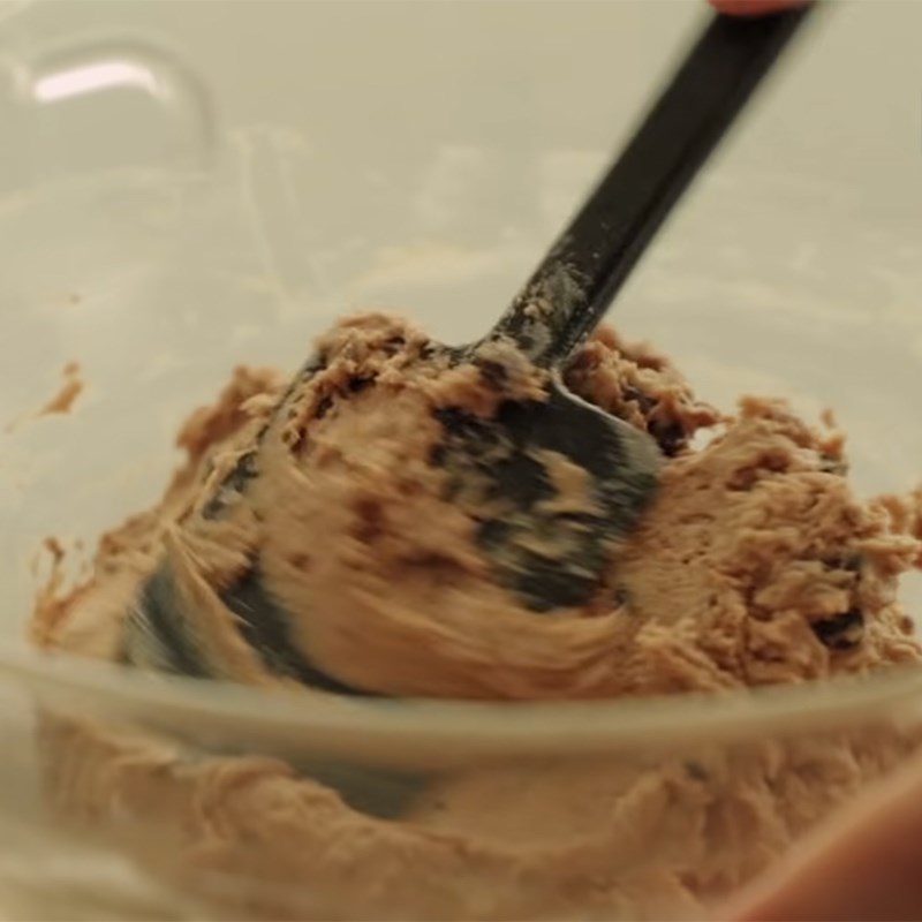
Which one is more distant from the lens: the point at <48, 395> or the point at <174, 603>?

The point at <48, 395>

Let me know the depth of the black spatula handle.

Roughly 44.3 cm

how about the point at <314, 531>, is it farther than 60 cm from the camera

No

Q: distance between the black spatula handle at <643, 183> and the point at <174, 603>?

Roughly 12.3 cm

